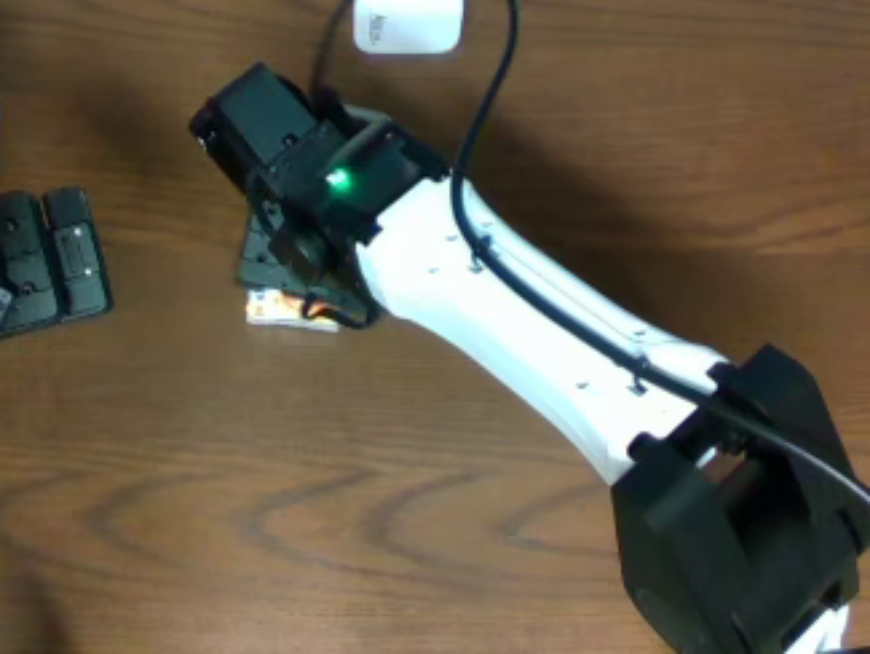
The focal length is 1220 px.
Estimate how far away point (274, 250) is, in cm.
77.8
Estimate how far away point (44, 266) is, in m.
0.59
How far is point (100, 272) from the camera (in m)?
0.61
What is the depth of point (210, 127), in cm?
67.9
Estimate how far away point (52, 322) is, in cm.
59.5
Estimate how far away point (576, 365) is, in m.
0.51
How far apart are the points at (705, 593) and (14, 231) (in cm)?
35.5
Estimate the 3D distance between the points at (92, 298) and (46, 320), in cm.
2.8
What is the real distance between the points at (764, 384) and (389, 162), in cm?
21.3
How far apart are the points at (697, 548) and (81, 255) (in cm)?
32.4
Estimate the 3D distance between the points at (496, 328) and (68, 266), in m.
0.22
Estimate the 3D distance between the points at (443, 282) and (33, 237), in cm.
20.0
